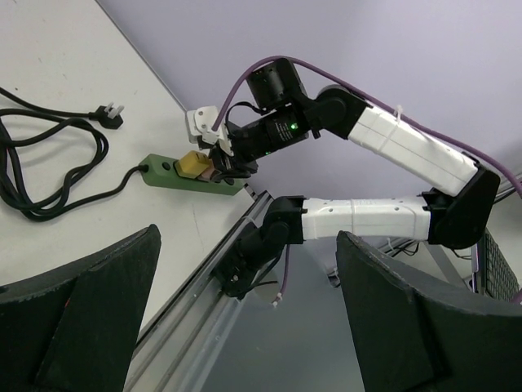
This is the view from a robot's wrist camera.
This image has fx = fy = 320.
- left or right: which way should the green socket block near <161, 175> move to be centred horizontally in the shot?
= right
- Fingers open to 5 in. Is the yellow plug too wide for them? Return a boolean.
= False
- In camera-relative terms, what left/right, up/down and forward/back movement carries the green socket block near <161, 175> to the position of the yellow plug near <194, 162>? Report lengths in inches. Count right and down and forward as positive.
= [+1.9, -0.8, +0.6]
